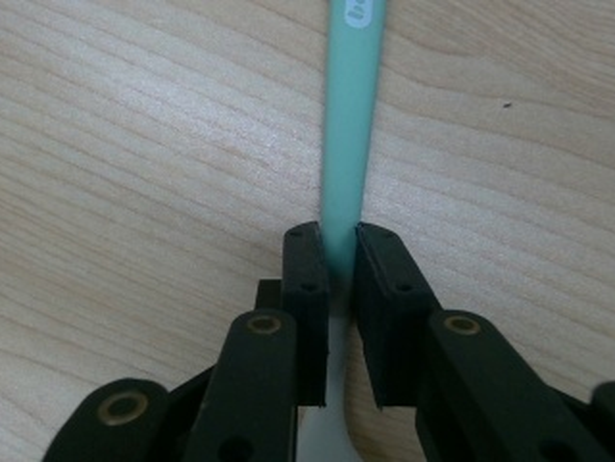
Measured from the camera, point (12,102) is 11.1 cm away.
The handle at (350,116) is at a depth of 8.9 cm.
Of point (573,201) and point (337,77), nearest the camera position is point (337,77).
